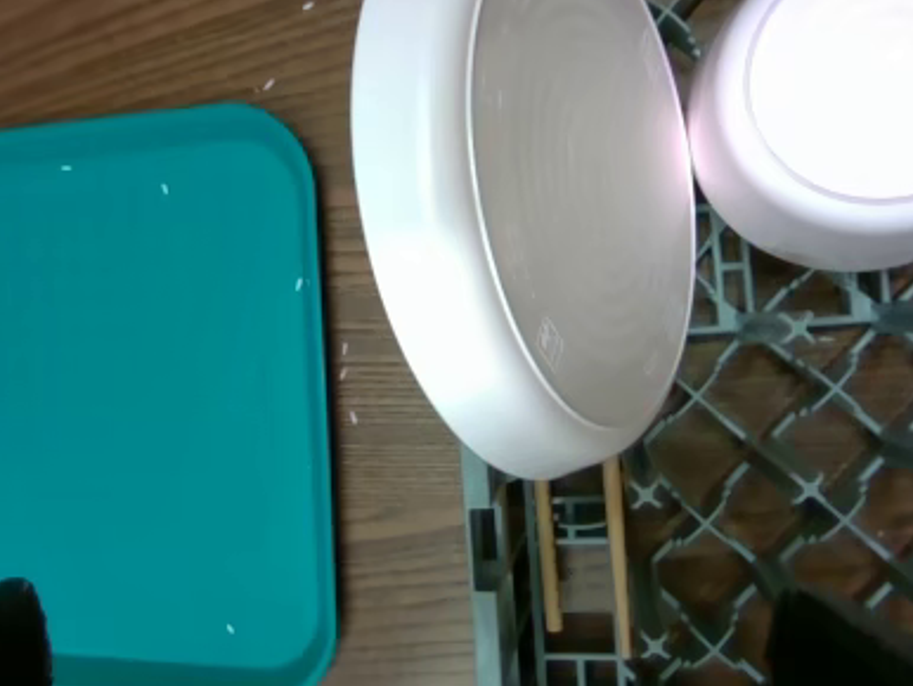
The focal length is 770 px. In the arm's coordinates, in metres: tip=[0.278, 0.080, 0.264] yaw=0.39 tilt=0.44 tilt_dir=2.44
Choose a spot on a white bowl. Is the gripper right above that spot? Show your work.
White bowl: at (881, 88)
Going straight down, the gripper lands at: (501, 455)
Offset right in the image ≈ 0.110 m
Offset up in the image ≈ 0.108 m
Image right, in the arm's axes = (cos(yaw), sin(yaw)) = (cos(0.39), sin(0.39)) = (0.925, 0.380)
Image up, in the arm's axes = (-sin(yaw), cos(yaw)) = (-0.380, 0.925)
Move = offset right * image right + offset up * image up = 0.110 * (0.925, 0.380) + 0.108 * (-0.380, 0.925) = (0.061, 0.142) m
Target = tip + move = (0.278, 0.080) + (0.061, 0.142) = (0.339, 0.222) m
Distance to move = sqrt(0.061^2 + 0.142^2) = 0.155 m
Lined up (within 0.02 m)? 0.155 >= 0.02, so no
